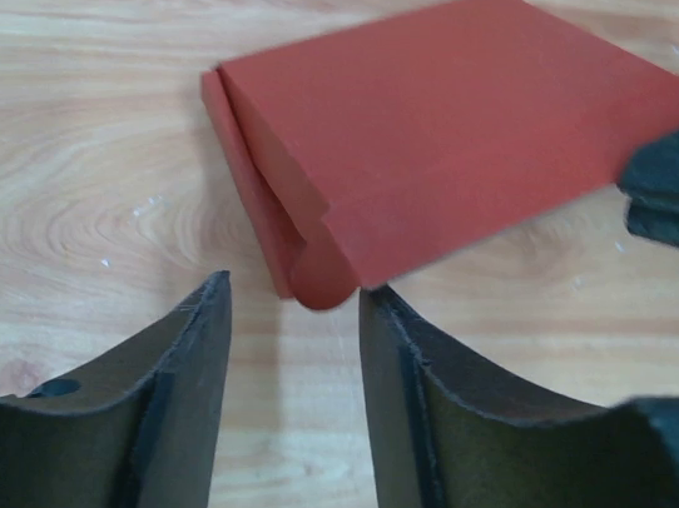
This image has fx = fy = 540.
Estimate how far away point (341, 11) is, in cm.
22.3
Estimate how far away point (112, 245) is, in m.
0.188
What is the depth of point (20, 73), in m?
0.191
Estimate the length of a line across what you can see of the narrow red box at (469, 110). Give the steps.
Physical size ≈ 12.8 cm
Edges: (242, 198), (624, 51)
Apparent size = √((624 − 242)² + (198 − 51)²) = 409 px
